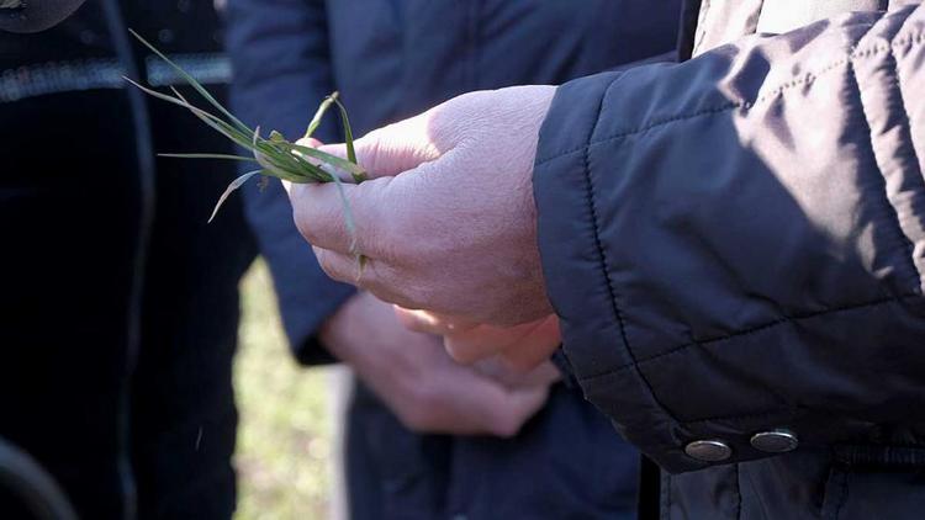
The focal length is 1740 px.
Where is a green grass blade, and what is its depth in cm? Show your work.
Pixel: (191, 81)
Endpoints: (130, 28), (246, 128)
Apparent size = √((246 − 130)² + (128 − 28)²) = 153 px
Physical size ≈ 6.0 cm
Distance from the camera = focal length × physical size / apparent size = 1740 × 6.0 / 153 = 68.2 cm
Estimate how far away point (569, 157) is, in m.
0.634
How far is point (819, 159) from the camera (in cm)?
58.9
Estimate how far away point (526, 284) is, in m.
0.679
